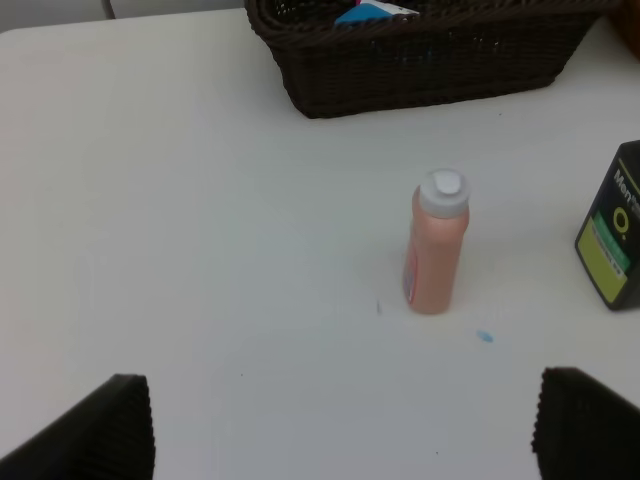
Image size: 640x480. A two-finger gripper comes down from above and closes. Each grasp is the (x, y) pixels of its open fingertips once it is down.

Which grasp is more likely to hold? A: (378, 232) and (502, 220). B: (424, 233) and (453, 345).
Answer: A

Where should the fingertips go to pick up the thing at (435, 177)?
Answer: [[391, 215], [486, 228]]

